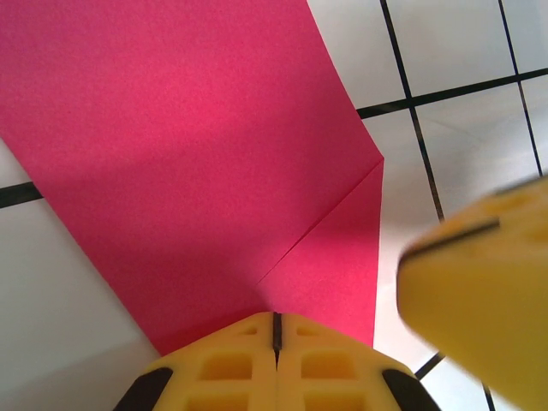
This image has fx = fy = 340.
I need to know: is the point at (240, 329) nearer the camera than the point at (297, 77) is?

yes

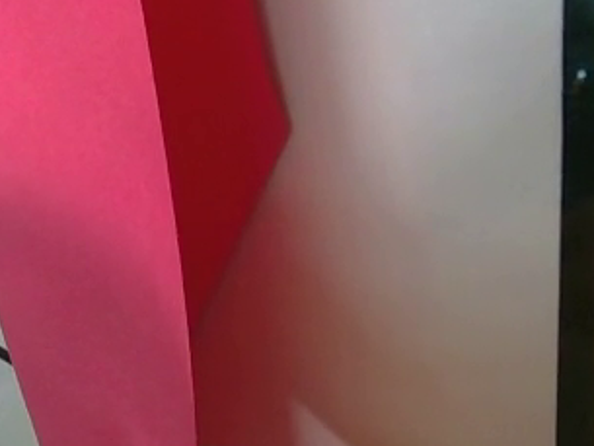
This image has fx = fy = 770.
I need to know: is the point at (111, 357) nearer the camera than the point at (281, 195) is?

no

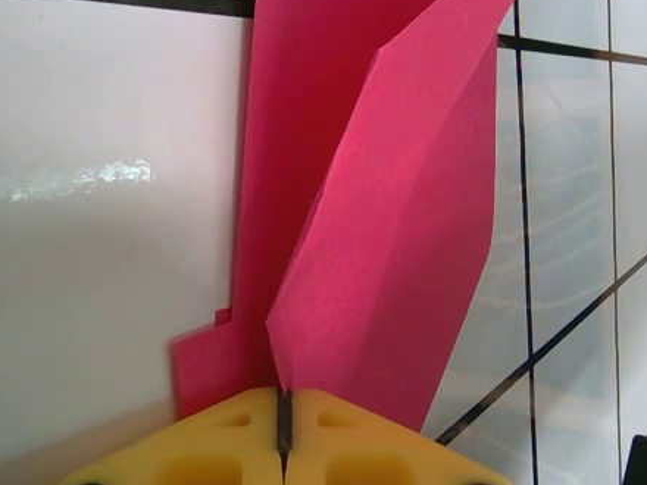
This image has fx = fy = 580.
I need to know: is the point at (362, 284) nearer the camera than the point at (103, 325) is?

no

